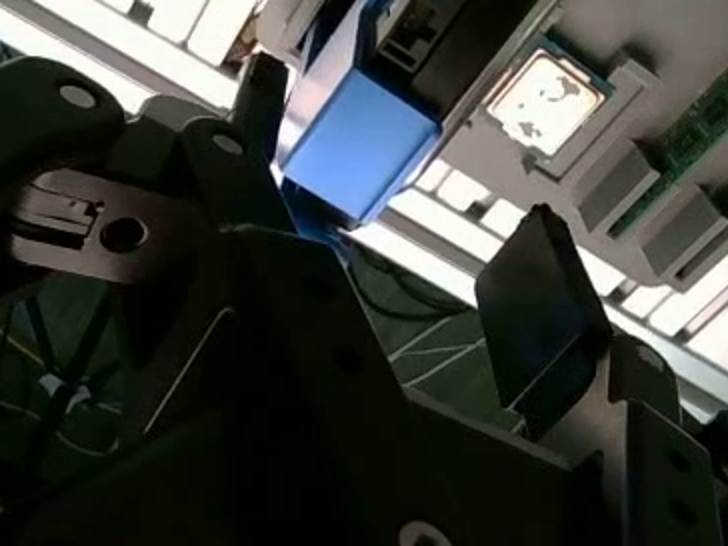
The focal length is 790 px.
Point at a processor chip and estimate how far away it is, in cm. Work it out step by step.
Location: (547, 101)
Opposite edges: (512, 138), (577, 68)
Span in the image = sqrt((577 - 512)**2 + (138 - 68)**2) = 96 px
True span ~ 3.4 cm
Depth = focal length * true span / span in the image = 790 * 3.4 / 96 = 28.0 cm
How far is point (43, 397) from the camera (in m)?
1.542
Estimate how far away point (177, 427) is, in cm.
7.6
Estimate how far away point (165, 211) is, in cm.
10.2
